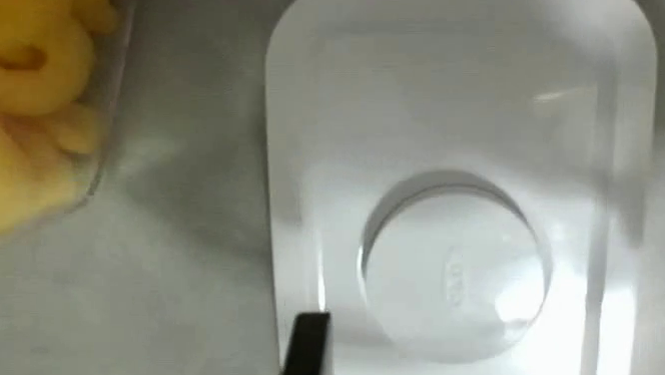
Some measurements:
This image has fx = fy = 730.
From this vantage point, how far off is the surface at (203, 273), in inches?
10.2 inches
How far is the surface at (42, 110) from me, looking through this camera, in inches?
8.3 inches
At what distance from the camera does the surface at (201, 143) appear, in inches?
9.8 inches
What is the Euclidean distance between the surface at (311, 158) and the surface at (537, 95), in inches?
2.9 inches
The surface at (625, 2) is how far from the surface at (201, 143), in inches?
5.5 inches
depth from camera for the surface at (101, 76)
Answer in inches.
9.2 inches
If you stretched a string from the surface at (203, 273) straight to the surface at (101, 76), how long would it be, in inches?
2.8 inches
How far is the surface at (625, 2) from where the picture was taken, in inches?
8.7 inches
